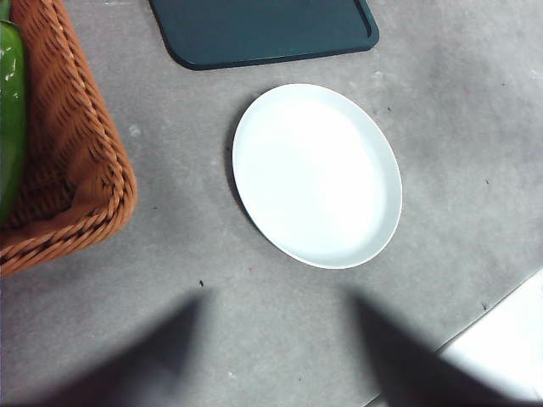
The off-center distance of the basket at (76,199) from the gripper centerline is 139 mm to the left.
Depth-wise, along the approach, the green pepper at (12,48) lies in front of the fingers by 167 mm.
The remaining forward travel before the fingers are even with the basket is 145 mm.
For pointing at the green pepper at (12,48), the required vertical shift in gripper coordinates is up.
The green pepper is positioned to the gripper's left.
